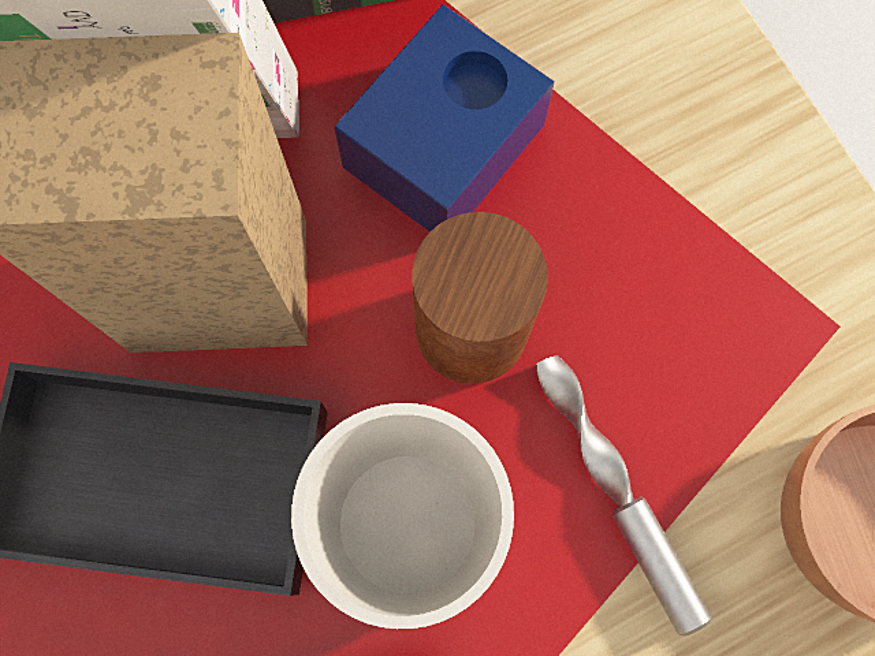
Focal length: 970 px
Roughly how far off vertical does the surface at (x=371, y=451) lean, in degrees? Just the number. 9
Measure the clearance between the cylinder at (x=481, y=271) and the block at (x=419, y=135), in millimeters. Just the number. 14
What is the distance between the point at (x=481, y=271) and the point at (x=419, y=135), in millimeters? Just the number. 69
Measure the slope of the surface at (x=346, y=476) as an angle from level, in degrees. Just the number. 80
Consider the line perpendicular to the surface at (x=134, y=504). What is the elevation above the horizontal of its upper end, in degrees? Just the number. 90
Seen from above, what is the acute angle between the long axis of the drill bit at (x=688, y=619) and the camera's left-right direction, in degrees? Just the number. 63
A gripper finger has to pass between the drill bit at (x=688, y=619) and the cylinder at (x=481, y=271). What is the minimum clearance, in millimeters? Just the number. 7
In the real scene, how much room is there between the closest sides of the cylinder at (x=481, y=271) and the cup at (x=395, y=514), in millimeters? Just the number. 21
